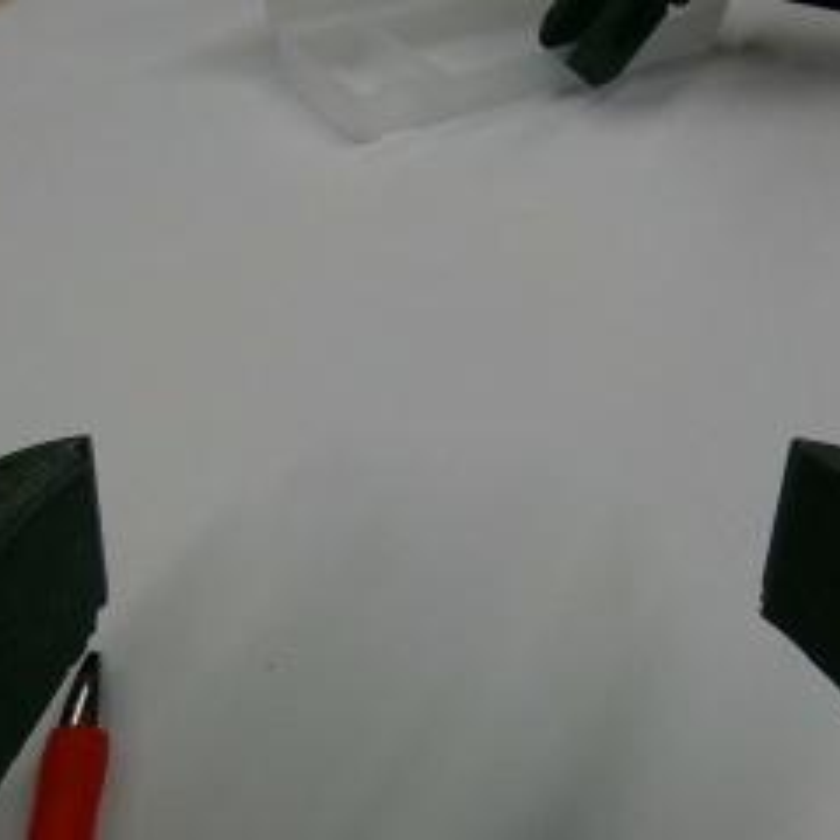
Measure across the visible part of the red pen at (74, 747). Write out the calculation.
Physical size ≈ 1.2 cm
Edges: (46, 742), (107, 754)
Size in pixels = √((107 − 46)² + (754 − 742)²) = 62 px
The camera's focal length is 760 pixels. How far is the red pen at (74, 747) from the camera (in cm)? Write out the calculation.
Distance = focal length × physical size ÷ size in pixels = 760 × 1.2 ÷ 62 = 14.7 cm
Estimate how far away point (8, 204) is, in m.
0.28
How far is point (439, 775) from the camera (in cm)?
14.5
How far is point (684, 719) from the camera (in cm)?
15.3
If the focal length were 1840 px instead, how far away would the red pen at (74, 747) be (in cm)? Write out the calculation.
Distance = focal length × physical size ÷ size in pixels = 1840 × 1.2 ÷ 62 = 35.6 cm
